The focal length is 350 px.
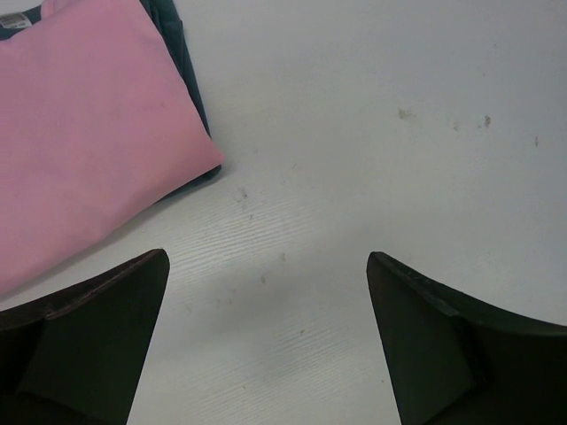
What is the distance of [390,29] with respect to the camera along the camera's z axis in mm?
381

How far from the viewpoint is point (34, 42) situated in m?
0.29

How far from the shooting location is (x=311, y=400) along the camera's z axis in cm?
32.9

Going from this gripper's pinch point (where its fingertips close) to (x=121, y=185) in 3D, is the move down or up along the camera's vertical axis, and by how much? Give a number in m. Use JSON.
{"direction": "up", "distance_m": 0.044}

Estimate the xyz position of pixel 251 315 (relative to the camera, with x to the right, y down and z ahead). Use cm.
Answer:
(-2.8, 9.4, 33.4)

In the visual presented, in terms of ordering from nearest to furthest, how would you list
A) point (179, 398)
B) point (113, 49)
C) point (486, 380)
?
point (486, 380)
point (113, 49)
point (179, 398)

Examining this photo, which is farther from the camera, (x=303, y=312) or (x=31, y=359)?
(x=303, y=312)

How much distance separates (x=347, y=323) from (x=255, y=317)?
0.298 ft

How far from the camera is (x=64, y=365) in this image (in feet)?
0.26

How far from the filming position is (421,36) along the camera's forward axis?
38.3 cm

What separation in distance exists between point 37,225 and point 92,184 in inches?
2.22

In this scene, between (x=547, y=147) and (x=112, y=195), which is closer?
(x=112, y=195)

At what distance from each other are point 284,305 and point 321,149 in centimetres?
16.3

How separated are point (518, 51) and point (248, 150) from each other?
0.33 m

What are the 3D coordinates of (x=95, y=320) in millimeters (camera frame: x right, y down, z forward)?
(-49, 27, 91)

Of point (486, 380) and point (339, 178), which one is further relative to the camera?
point (339, 178)

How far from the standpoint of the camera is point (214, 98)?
35.6 cm

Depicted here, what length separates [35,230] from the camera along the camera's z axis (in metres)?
0.28

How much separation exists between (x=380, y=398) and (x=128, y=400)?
0.29 meters

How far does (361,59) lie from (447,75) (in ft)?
0.33

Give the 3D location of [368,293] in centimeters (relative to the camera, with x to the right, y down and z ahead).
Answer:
(8.8, 7.6, 34.5)

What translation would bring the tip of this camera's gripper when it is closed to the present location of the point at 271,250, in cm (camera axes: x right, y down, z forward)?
(-0.3, 1.5, 19.4)

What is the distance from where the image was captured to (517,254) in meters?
0.36

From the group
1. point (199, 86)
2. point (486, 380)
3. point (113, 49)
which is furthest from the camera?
point (199, 86)

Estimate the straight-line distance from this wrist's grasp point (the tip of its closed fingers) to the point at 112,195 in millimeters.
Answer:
197

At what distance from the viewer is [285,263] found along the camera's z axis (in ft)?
1.12

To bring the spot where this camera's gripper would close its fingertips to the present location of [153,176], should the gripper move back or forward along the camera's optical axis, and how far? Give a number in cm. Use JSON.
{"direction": "forward", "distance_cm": 14.0}
